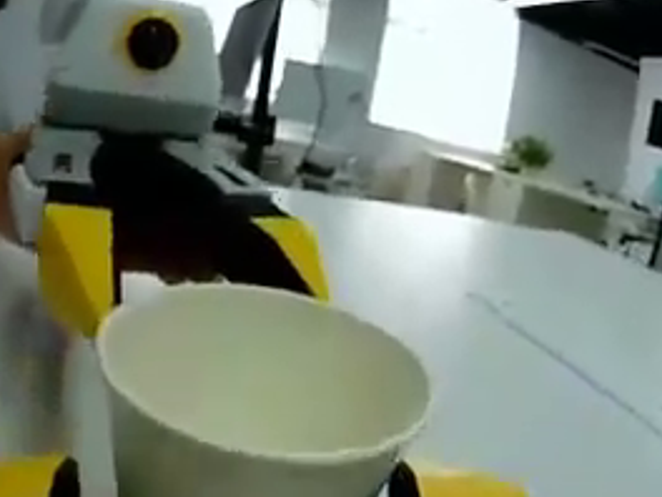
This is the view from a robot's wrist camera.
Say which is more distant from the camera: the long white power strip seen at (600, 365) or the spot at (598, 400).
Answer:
The long white power strip seen at (600, 365).
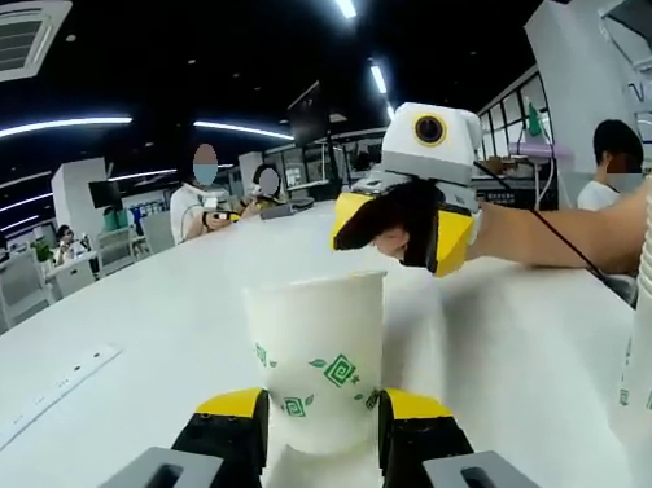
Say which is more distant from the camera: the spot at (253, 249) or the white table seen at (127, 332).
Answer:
The spot at (253, 249).
